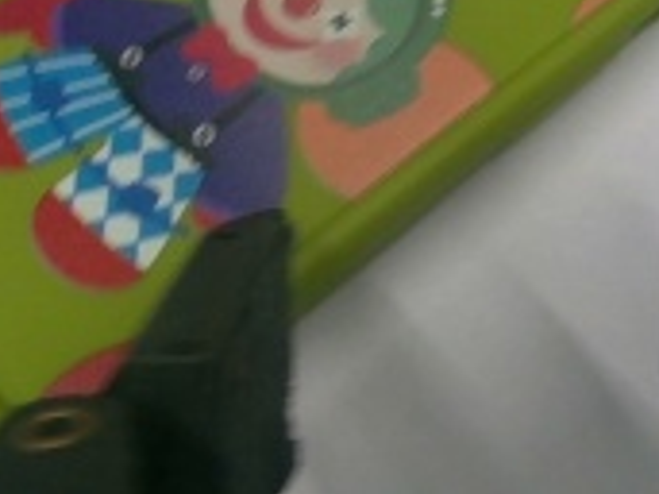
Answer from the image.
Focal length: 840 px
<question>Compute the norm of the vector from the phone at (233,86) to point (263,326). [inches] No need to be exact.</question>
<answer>Approximately 2 inches.</answer>
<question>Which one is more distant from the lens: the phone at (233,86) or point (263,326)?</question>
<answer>That's the phone at (233,86).</answer>
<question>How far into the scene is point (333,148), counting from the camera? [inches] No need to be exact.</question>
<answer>Close to 5 inches.</answer>
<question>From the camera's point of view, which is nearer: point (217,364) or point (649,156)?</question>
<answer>That would be point (217,364).</answer>
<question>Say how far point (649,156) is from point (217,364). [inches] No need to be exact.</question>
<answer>Roughly 4 inches.</answer>
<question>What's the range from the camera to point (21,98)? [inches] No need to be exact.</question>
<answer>About 5 inches.</answer>
